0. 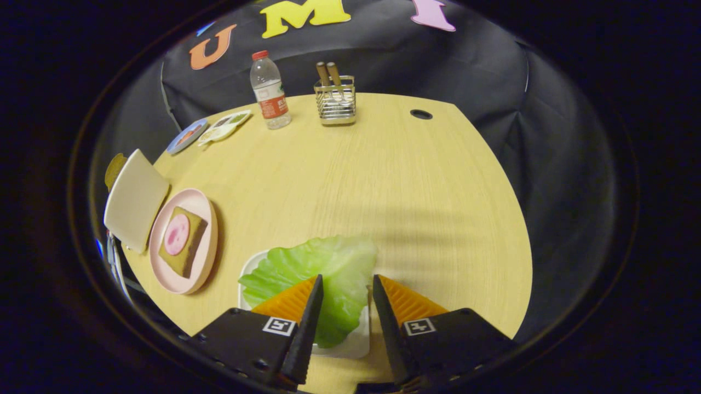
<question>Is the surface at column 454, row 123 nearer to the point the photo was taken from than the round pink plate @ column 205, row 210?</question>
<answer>no</answer>
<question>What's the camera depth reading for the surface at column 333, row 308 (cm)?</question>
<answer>13.4</answer>
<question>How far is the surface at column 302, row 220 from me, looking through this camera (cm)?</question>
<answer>20.6</answer>
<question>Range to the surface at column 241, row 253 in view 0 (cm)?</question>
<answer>17.6</answer>
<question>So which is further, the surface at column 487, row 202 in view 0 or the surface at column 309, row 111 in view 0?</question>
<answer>surface at column 309, row 111 in view 0</answer>
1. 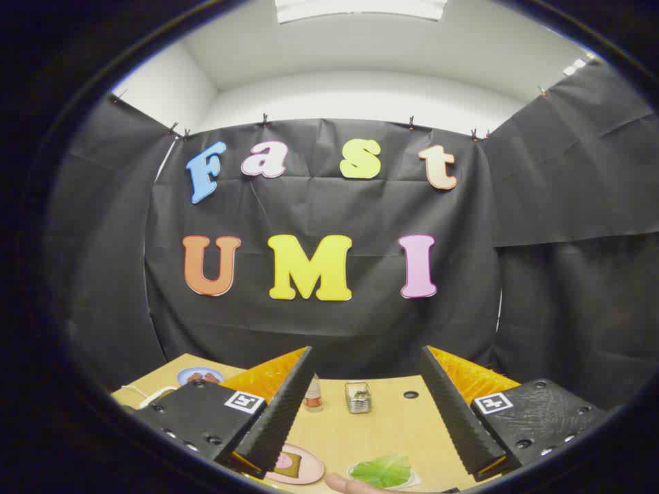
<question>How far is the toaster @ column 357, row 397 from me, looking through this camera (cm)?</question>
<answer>48.4</answer>
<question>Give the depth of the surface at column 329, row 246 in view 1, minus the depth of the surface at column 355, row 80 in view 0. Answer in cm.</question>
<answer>41.6</answer>
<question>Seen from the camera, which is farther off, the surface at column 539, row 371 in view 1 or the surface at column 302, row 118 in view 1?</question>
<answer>surface at column 302, row 118 in view 1</answer>
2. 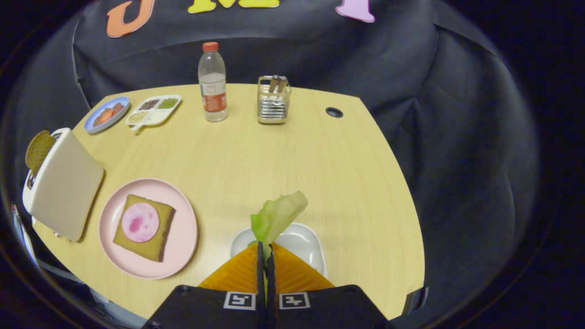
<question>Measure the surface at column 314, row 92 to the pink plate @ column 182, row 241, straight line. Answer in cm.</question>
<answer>66.2</answer>
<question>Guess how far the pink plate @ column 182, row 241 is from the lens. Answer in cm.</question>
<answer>21.7</answer>
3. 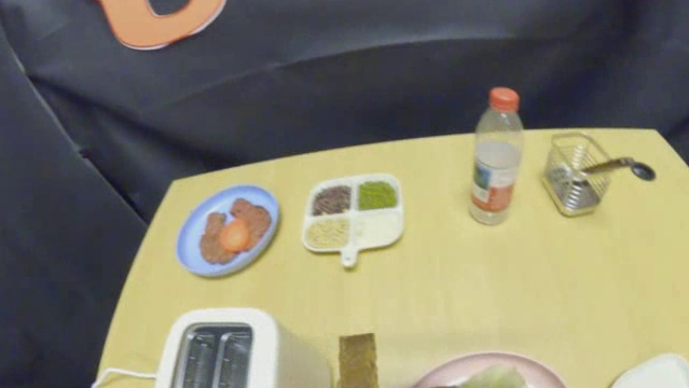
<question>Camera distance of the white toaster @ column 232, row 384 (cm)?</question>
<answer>24.2</answer>
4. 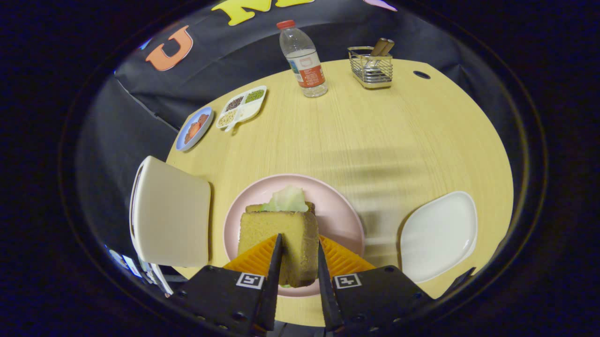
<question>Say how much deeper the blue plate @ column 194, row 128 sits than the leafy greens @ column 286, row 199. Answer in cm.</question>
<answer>20.6</answer>
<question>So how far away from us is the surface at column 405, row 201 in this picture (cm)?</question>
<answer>16.5</answer>
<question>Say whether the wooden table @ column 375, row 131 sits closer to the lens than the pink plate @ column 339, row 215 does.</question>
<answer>no</answer>
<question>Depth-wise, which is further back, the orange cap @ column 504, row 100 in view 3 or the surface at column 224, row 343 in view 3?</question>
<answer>orange cap @ column 504, row 100 in view 3</answer>
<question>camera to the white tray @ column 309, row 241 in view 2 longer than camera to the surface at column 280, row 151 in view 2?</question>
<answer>no</answer>
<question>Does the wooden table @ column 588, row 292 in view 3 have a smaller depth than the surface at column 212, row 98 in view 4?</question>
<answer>yes</answer>
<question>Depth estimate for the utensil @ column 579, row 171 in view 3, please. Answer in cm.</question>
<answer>40.5</answer>
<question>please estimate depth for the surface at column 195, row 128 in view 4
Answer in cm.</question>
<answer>39.4</answer>
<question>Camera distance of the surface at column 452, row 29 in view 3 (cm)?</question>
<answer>60.7</answer>
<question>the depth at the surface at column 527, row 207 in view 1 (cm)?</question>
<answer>65.9</answer>
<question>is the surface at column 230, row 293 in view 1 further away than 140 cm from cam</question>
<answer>no</answer>
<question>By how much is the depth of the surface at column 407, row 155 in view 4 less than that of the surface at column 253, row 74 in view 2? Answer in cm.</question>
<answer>46.6</answer>
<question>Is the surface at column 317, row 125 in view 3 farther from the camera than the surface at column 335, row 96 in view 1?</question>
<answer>no</answer>
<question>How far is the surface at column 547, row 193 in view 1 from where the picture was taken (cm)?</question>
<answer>53.8</answer>
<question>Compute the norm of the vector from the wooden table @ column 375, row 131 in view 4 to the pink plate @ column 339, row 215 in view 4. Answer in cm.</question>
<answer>16.8</answer>
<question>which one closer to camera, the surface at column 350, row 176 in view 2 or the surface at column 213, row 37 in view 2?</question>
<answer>surface at column 350, row 176 in view 2</answer>
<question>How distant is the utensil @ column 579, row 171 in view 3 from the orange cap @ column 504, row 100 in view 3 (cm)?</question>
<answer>18.0</answer>
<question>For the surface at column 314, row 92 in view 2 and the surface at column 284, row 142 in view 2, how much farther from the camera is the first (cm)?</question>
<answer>21.7</answer>
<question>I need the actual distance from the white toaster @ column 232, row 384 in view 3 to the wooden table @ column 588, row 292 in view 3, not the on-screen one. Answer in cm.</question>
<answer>44.3</answer>
